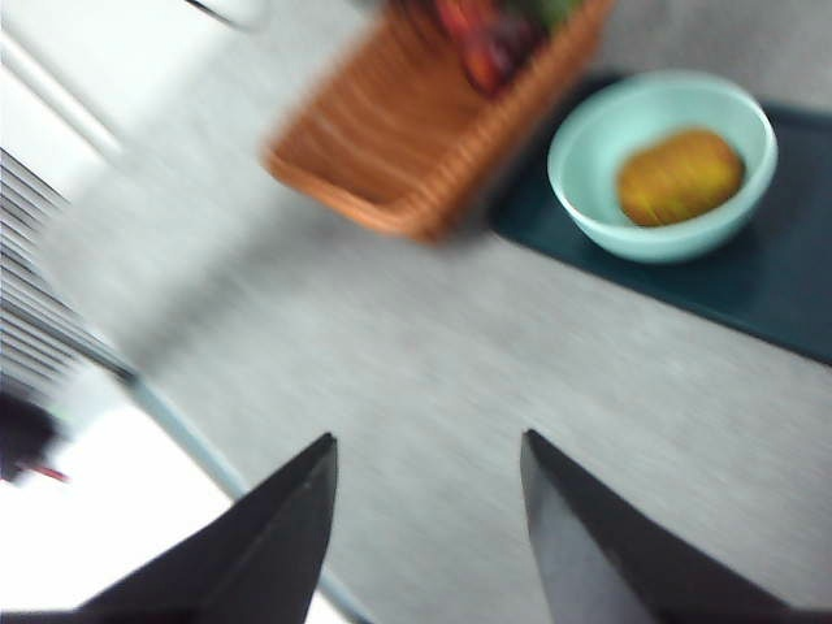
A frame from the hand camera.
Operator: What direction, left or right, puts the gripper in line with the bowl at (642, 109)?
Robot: right
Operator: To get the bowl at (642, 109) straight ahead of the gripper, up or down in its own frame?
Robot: up
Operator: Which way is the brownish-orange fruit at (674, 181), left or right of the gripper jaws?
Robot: right
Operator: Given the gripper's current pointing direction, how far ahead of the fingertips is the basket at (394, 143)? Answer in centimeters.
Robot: 42.5 centimeters
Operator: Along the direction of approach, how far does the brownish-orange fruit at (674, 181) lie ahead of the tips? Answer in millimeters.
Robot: 241 millimeters
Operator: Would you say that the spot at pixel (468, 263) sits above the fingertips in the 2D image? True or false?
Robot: true
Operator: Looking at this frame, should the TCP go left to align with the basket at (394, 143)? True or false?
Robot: true
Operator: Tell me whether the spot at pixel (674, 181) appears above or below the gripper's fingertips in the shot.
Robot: above
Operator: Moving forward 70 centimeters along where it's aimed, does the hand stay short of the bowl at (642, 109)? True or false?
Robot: false
